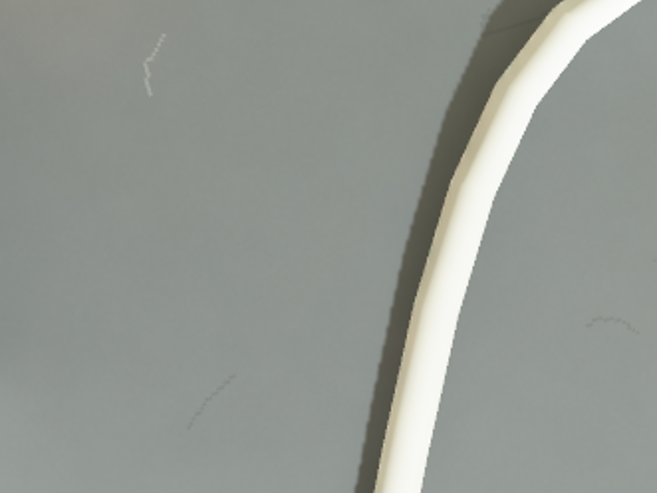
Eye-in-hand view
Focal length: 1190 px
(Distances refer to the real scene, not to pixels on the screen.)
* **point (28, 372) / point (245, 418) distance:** 3.2 centimeters
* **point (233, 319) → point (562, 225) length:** 5.1 centimeters
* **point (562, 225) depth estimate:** 17.9 centimeters
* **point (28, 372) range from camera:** 17.1 centimeters
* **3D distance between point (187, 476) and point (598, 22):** 8.8 centimeters
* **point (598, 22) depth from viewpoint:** 17.3 centimeters
